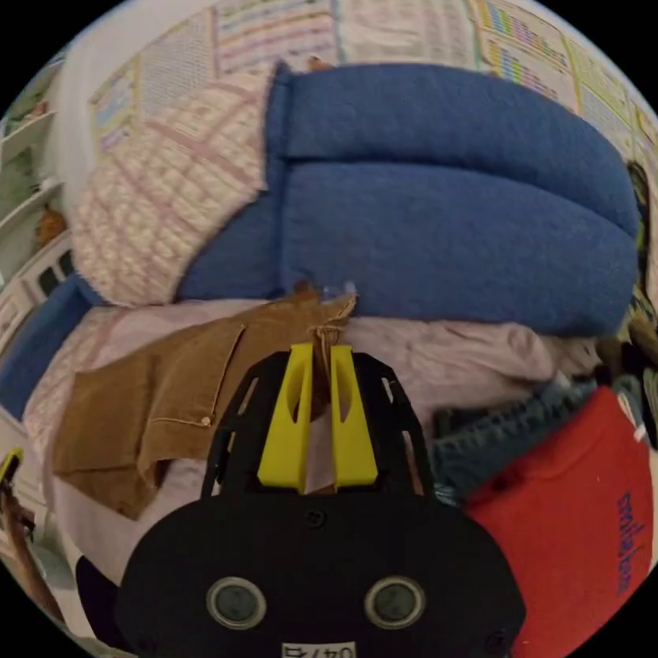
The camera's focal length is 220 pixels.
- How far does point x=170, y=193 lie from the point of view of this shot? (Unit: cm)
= 67.4
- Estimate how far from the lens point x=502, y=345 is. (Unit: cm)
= 64.6
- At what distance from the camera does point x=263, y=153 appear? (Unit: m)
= 0.665
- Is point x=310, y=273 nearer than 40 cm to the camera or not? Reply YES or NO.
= NO
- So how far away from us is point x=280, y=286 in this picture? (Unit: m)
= 0.904
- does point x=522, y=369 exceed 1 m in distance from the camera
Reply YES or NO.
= NO
